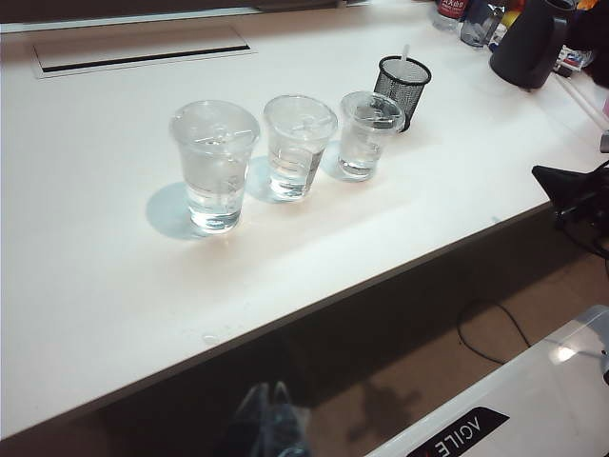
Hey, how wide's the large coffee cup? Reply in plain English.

About 78 millimetres.

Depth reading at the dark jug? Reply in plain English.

Its depth is about 944 millimetres.

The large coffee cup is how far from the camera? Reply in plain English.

Close to 470 millimetres.

